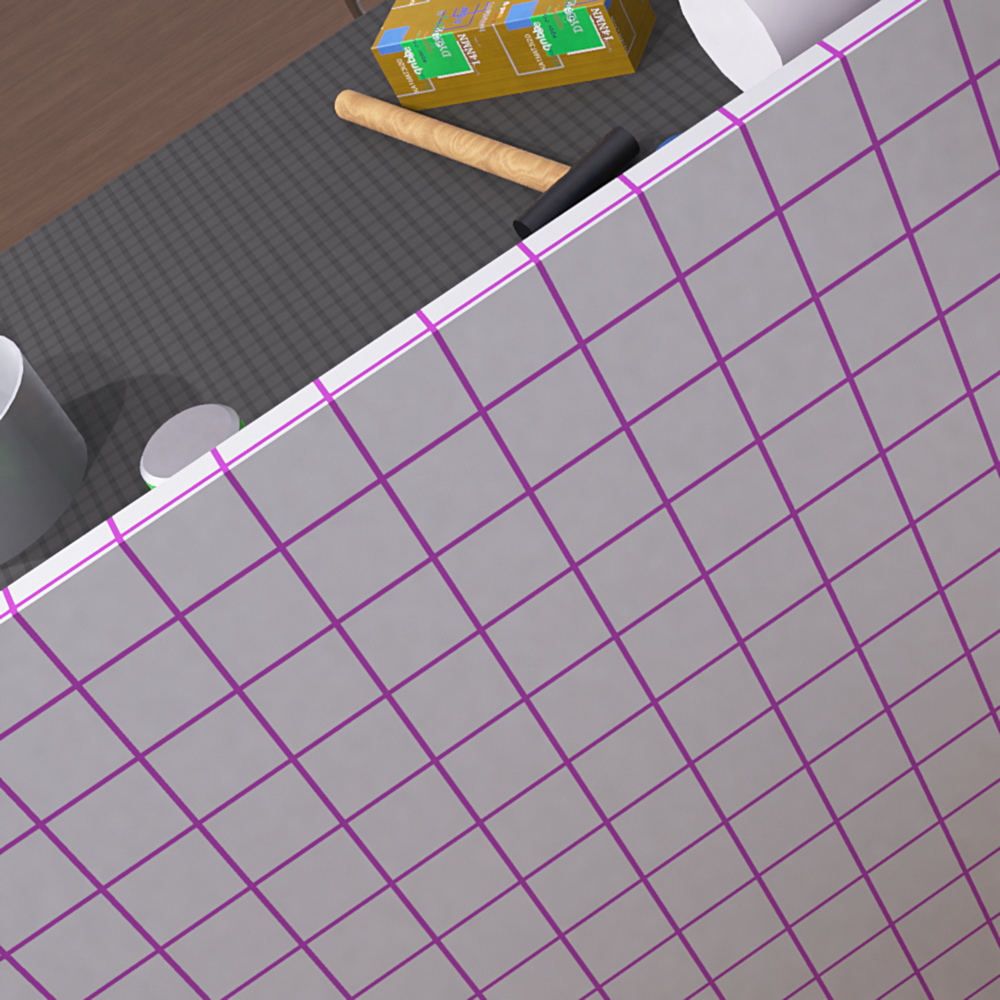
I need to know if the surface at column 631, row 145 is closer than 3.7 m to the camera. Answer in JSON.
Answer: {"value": true}
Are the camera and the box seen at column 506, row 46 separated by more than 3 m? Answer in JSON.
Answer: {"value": false}
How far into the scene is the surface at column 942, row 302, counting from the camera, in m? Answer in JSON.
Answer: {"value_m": 1.03}
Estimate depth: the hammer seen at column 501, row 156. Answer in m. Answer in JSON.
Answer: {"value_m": 1.64}
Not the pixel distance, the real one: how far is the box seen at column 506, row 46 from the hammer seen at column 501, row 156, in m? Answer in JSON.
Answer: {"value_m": 0.12}
